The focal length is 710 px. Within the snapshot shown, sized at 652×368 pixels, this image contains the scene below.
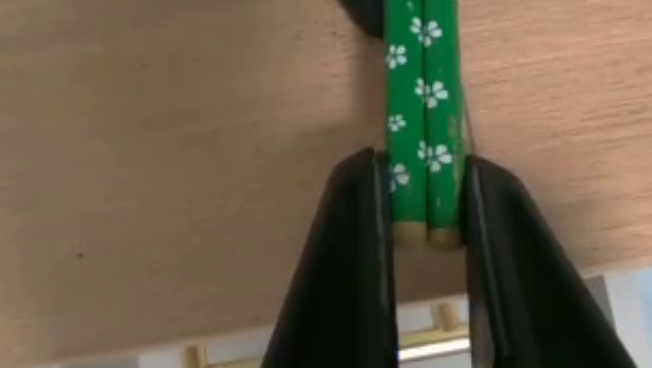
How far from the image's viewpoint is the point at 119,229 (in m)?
0.154

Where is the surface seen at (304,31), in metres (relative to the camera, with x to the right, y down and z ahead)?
(-0.004, -0.034, 0.156)

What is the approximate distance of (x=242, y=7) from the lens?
0.518 feet

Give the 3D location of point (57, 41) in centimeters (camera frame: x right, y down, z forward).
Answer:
(-6.0, -3.2, 16.1)

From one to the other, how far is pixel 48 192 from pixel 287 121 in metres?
0.054

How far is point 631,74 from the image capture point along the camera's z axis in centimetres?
14.5

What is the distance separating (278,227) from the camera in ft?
0.493

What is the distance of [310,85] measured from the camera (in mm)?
155

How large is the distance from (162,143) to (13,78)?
0.036 m

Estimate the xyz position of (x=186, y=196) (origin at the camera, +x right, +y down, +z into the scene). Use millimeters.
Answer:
(-30, 3, 154)

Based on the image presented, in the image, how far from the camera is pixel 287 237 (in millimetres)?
149

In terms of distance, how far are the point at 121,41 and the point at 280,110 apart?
0.128 feet

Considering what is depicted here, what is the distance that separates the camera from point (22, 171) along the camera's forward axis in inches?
6.22

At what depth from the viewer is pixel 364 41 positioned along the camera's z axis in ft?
0.508

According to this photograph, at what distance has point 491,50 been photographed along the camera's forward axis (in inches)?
5.94

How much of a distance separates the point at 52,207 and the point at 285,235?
5.2 centimetres
